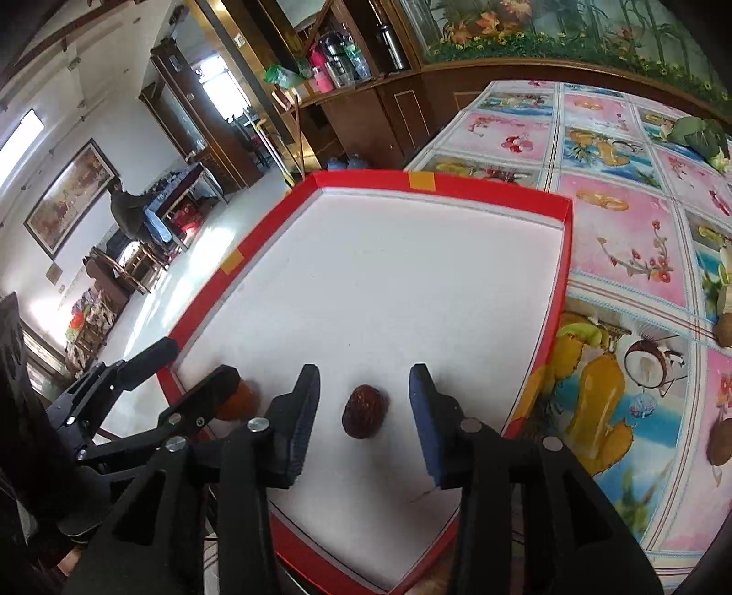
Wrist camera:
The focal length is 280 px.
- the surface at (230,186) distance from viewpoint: 3.329 metres
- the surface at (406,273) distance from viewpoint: 0.191 metres
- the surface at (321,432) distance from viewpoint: 0.145 metres
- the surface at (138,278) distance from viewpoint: 2.696 metres
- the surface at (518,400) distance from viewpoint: 0.119 metres
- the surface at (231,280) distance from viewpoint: 0.252 metres
